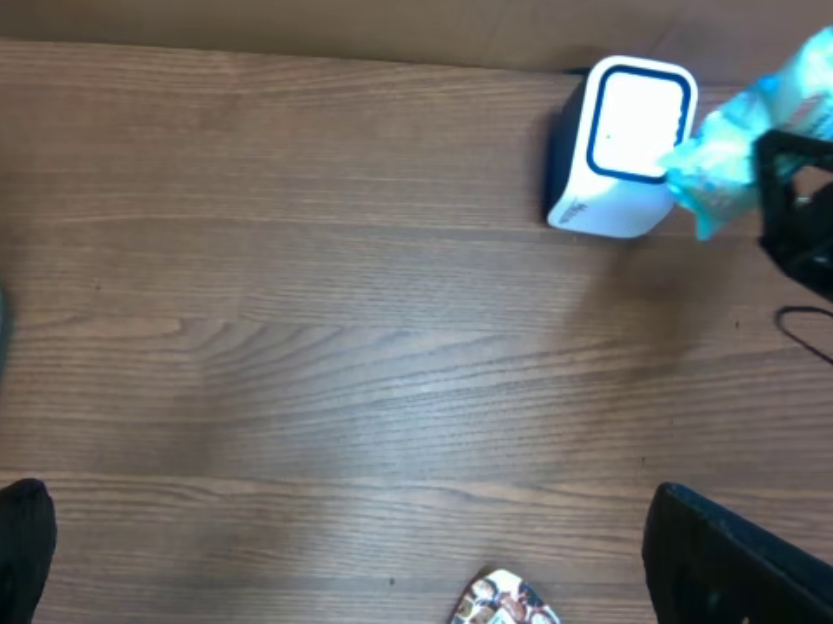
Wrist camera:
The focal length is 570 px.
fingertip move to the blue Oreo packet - right 25.6cm, then up 4.3cm, then forward 25.1cm
